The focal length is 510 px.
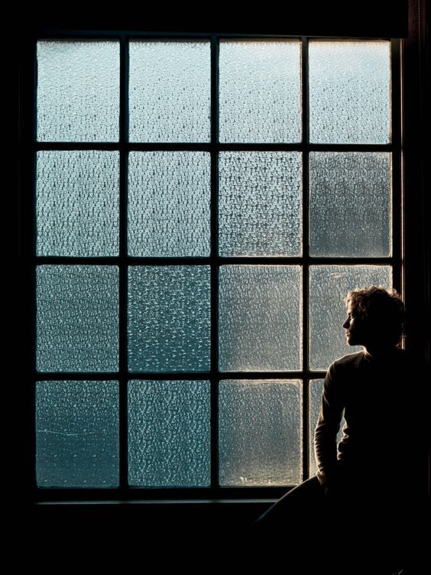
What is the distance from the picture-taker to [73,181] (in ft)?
6.70

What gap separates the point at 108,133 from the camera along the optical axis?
2043 mm

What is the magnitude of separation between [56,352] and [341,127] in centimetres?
146

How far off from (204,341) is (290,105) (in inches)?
39.6

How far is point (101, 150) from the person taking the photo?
6.67 ft

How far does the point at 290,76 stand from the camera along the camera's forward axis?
6.73ft

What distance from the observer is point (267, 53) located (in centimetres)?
205

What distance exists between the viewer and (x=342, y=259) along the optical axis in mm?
2047

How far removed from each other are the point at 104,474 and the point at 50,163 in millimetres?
1263

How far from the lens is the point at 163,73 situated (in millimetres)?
2041

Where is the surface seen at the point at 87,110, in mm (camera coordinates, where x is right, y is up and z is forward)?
(-511, 707, 2037)

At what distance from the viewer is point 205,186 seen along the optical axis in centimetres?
204

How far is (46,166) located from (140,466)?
1.26 metres

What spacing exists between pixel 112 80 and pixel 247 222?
782mm

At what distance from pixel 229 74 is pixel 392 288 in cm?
108

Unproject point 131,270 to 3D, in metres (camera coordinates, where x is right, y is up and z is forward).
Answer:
(-0.34, 0.07, 2.04)

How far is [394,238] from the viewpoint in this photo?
2.05m

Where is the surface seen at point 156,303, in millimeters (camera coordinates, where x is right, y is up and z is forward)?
(-237, -66, 2045)
